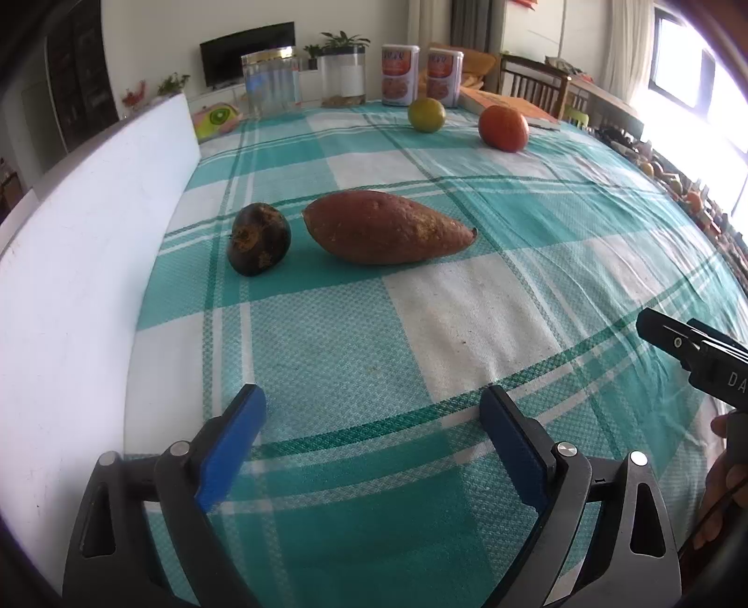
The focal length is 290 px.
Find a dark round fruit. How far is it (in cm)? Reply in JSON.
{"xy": [261, 231], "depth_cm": 14.5}
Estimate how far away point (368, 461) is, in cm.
10.0
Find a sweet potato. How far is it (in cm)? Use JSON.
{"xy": [362, 227], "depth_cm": 13.8}
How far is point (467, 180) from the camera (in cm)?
23.0
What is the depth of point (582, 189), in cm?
25.2
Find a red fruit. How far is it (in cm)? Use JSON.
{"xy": [502, 127], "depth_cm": 26.9}
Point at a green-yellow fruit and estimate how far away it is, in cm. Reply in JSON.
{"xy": [427, 115], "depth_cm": 29.3}
